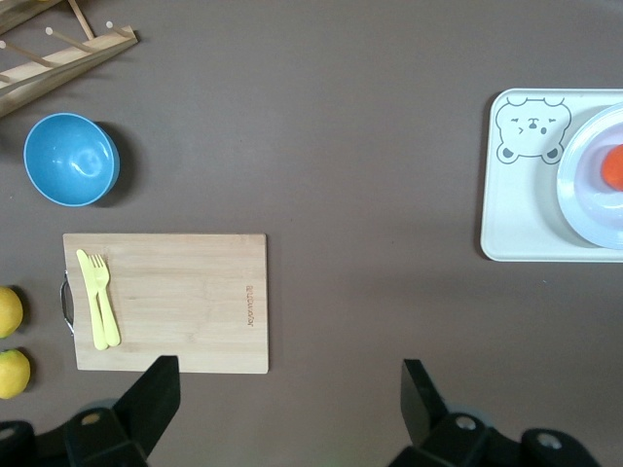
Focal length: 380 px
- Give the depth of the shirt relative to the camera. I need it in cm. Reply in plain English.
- This photo doesn't show any shirt.
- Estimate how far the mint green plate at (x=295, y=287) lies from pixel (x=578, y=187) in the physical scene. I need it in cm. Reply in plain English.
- No mint green plate in view, so I can't say.
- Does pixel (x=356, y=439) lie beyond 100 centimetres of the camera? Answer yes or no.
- No.
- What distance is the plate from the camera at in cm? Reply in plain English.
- The camera's distance to the plate comes out to 59.0 centimetres.
